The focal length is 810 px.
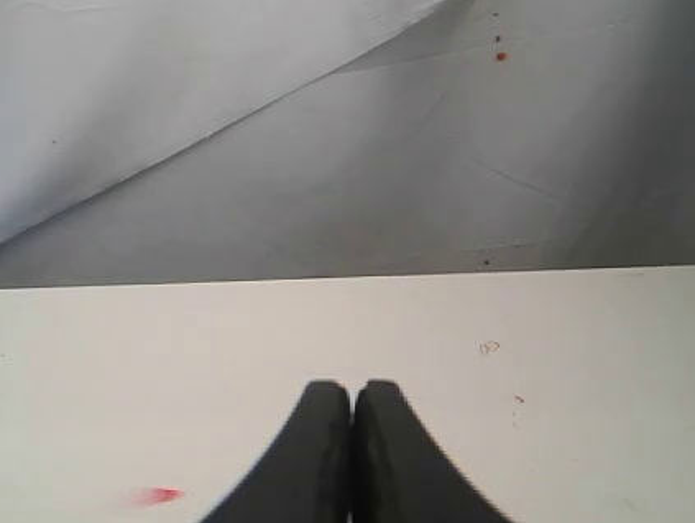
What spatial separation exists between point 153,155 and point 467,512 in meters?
0.878

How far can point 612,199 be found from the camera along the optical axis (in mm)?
928

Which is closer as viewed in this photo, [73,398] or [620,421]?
[620,421]

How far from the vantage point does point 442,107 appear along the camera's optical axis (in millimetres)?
888

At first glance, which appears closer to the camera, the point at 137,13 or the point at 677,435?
the point at 677,435

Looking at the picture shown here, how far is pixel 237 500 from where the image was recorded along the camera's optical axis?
0.081 m

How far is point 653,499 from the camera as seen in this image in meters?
0.438

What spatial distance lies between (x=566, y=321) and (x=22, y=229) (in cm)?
64.9

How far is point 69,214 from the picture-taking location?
0.956 m

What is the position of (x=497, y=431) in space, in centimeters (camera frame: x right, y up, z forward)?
(9.1, -10.3, 49.5)

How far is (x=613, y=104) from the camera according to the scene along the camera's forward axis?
2.890 ft

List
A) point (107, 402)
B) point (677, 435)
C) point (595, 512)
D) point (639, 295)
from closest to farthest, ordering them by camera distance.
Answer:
point (595, 512), point (677, 435), point (107, 402), point (639, 295)

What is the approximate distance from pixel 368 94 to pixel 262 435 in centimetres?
48.1

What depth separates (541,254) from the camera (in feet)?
3.147

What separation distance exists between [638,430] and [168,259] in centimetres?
63.8

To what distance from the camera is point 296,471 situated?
8.8cm

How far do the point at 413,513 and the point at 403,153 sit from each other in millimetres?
848

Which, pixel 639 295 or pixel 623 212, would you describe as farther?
pixel 623 212

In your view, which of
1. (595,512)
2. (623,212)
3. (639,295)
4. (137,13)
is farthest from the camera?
(623,212)

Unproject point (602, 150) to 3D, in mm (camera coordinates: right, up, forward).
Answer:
(282, 123, 903)

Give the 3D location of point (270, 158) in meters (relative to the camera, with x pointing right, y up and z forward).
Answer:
(-0.088, 0.117, 0.921)

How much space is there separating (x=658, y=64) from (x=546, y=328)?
404 millimetres

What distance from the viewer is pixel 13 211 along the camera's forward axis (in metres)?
0.945
